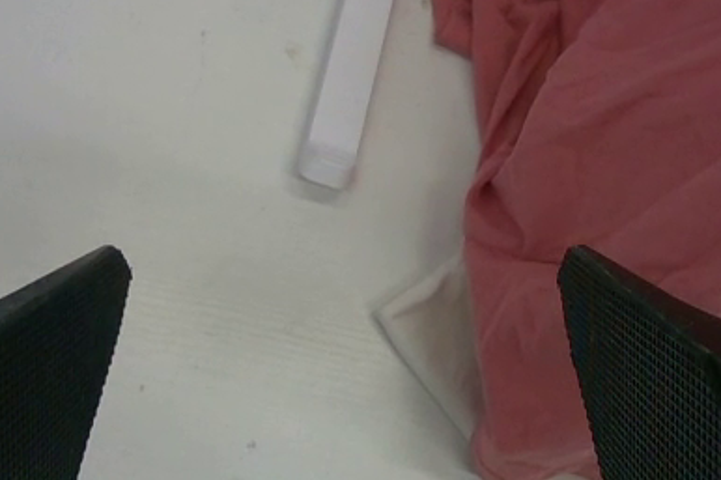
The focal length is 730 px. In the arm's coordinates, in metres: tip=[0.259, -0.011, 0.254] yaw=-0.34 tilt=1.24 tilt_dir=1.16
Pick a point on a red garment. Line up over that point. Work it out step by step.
Red garment: at (701, 10)
Where the gripper would land: (257, 405)
Offset right in the picture ≈ 0.153 m
Offset up in the picture ≈ 0.134 m
Picture right, in the arm's axes = (cos(yaw), sin(yaw)) = (cos(-0.34), sin(-0.34)) = (0.943, -0.333)
Picture up, in the arm's axes = (-sin(yaw), cos(yaw)) = (0.333, 0.943)
Move = offset right × picture right + offset up × picture up = 0.153 × (0.943, -0.333) + 0.134 × (0.333, 0.943) = (0.189, 0.075) m
Goal = tip + move = (0.259, -0.011) + (0.189, 0.075) = (0.448, 0.064) m
Length of the move = √(0.189² + 0.075²) = 0.203 m
Lined up to begin with (within 0.02 m)? 0.203 ≥ 0.02, so no
